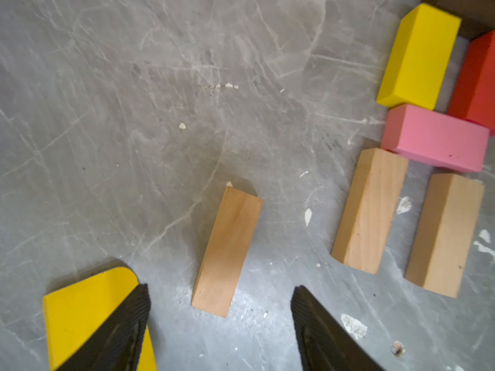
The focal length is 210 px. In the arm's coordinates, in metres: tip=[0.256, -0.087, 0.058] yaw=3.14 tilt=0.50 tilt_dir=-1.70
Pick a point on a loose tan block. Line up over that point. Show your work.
Loose tan block: pixel (226, 250)
Going straight down, the gripper lands at: (213, 266)
Error right in the image ≈ 0.008 m
Error up in the image ≈ 0.009 m
Image right, in the arm's axes = (cos(yaw), sin(yaw)) = (cos(3.14), sin(3.14)) = (-1.000, 0.002)
Image up, in the arm's axes = (-sin(yaw), cos(yaw)) = (-0.002, -1.000)
Move = error right × image right + error up × image up = 0.008 × (-1.000, 0.002) + 0.009 × (-0.002, -1.000) = (-0.008, -0.009) m
New position = tip + move = (0.256, -0.087) + (-0.008, -0.009) = (0.248, -0.096) m
Length of the move = √((-0.008)² + (-0.009)²) = 0.012 m
Lined up before the move (within 0.02 m)? 0.012 < 0.02, so yes
